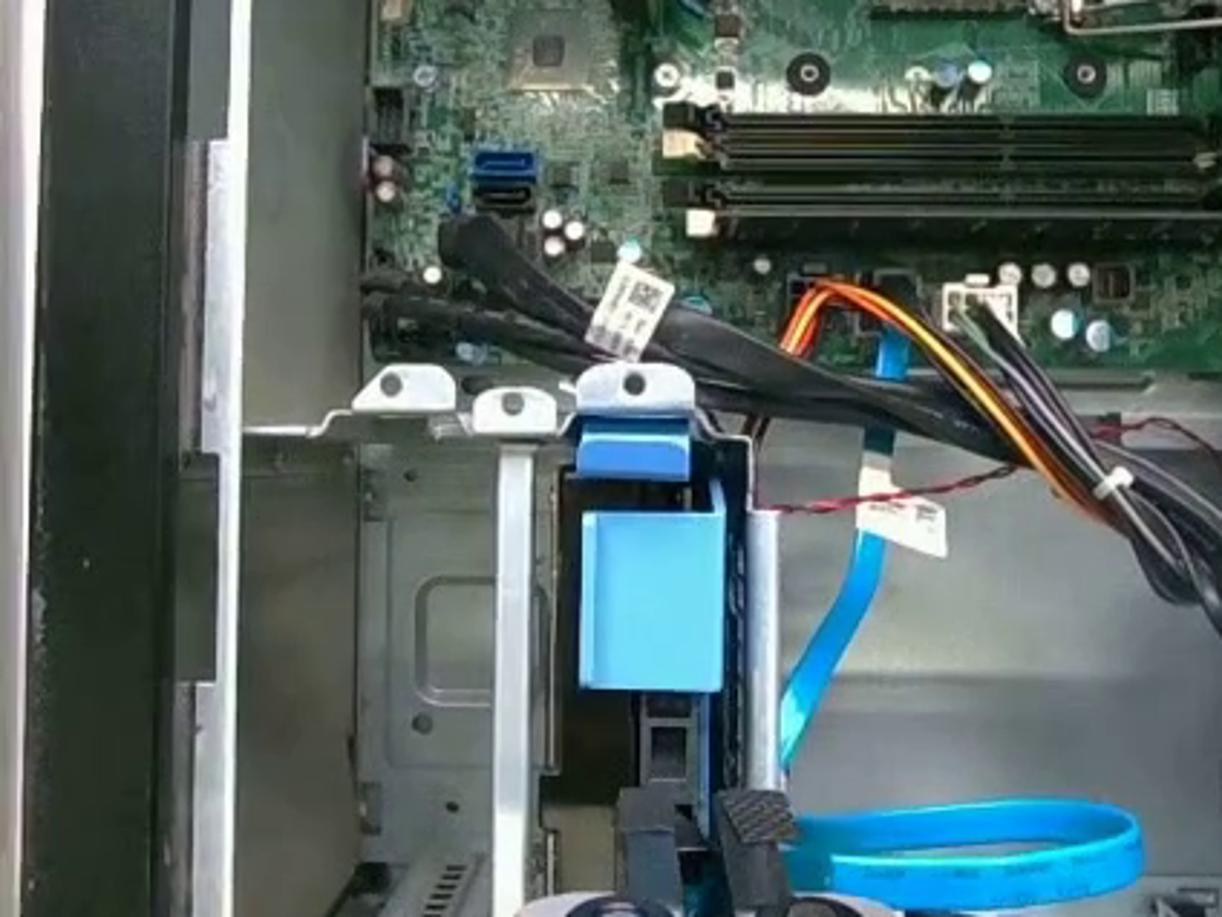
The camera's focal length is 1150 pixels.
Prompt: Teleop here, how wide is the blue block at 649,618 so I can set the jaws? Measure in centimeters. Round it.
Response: Just about 2 centimeters.

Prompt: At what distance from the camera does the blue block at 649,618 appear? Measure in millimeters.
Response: Looks like 167 millimeters.

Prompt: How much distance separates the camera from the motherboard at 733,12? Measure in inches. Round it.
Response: Depth: 12 inches.

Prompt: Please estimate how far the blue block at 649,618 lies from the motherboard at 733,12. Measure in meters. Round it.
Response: Somewhere around 0.20 meters.

